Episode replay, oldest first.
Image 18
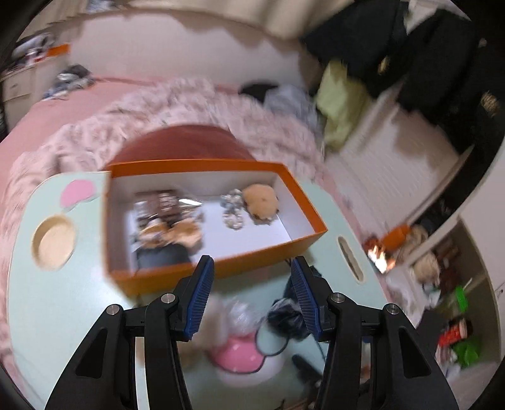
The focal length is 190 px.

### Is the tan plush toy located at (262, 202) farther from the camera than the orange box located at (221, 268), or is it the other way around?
tan plush toy

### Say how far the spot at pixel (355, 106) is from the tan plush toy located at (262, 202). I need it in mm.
917

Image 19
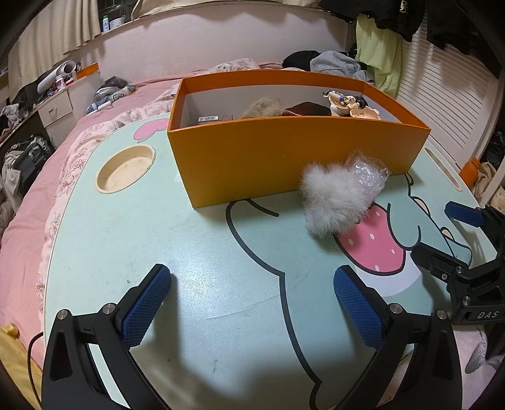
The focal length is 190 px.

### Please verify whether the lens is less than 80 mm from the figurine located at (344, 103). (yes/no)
No.

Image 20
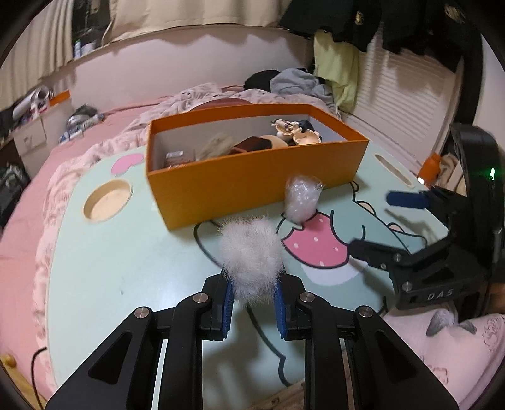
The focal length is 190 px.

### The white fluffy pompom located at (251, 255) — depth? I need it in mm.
98

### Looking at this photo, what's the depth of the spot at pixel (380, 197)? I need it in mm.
227

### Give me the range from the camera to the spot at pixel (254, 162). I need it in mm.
152

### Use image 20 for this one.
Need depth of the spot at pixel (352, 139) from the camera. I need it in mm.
214

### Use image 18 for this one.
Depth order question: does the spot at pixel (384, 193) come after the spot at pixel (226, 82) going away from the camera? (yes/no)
No.

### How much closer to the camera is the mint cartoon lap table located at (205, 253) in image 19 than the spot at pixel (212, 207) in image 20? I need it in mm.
49

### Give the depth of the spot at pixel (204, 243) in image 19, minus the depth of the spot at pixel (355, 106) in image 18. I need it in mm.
-674

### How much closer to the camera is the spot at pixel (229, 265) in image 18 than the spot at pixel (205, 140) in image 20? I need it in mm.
62

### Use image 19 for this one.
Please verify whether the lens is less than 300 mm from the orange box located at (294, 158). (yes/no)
Yes.

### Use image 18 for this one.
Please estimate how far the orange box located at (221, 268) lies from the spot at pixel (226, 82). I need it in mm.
1334

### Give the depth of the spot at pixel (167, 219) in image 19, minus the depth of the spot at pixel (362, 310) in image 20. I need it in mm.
73

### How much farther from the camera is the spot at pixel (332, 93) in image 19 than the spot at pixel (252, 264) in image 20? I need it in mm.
79

